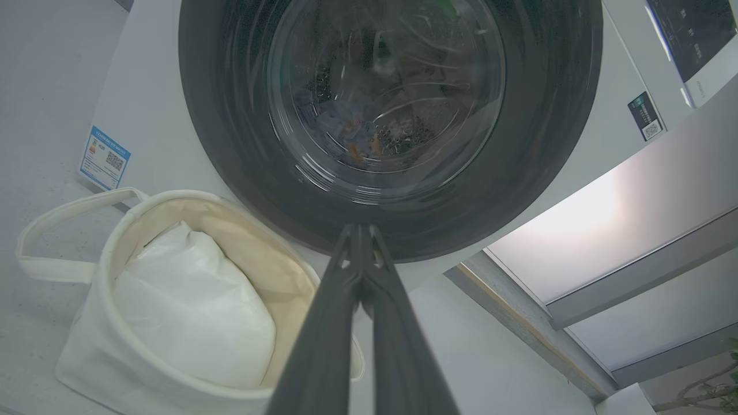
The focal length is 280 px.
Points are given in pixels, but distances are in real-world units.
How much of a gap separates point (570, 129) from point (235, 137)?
0.443m

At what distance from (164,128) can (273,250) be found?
261mm

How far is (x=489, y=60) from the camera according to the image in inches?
14.10

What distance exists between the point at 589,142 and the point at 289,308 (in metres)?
0.550

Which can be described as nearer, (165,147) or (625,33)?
(625,33)

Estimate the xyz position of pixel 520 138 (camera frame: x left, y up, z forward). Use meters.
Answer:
(-0.209, 0.083, 0.377)

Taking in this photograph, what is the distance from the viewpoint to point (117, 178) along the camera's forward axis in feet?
1.676

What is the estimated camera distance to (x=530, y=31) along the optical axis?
1.048 ft

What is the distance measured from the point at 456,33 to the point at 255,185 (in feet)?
1.153

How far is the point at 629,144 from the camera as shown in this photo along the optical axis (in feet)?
1.236

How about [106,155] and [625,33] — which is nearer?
[625,33]

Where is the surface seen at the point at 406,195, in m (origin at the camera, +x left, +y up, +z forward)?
(-0.069, 0.007, 0.473)

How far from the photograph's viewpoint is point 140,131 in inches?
17.79

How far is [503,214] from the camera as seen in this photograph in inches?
16.37

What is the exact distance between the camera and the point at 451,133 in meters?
0.425

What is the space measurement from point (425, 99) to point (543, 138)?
0.168m

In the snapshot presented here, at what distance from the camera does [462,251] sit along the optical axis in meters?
0.497

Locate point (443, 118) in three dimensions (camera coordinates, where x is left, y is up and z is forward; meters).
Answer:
(-0.117, 0.122, 0.422)

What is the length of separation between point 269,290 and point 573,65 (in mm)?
576

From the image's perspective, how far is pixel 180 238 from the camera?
18.66 inches
